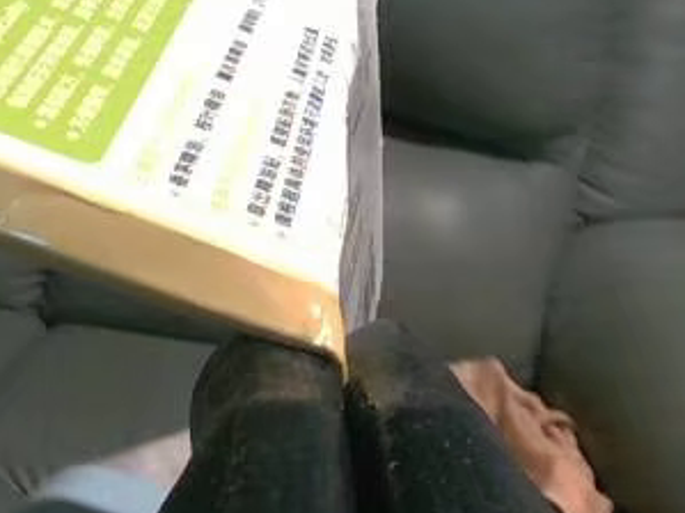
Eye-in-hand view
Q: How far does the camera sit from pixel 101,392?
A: 81.0 centimetres
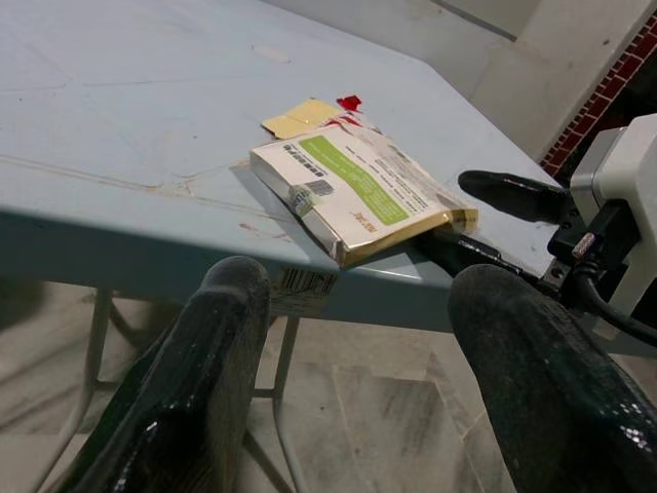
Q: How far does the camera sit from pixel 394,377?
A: 107.0 centimetres
